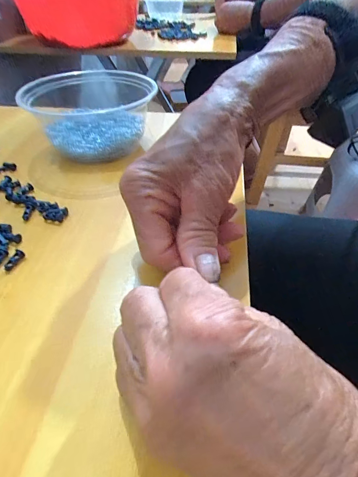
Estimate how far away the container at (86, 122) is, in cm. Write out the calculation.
Opposite edges: (15, 97), (155, 96)
Real span ≈ 15.6 cm
Span in the image = √((155 − 15)² + (97 − 96)²) = 140 px
Focal length ≈ 300 px
Distance = focal length × real span ÷ span in the image = 300 × 15.6 ÷ 140 = 33.4 cm
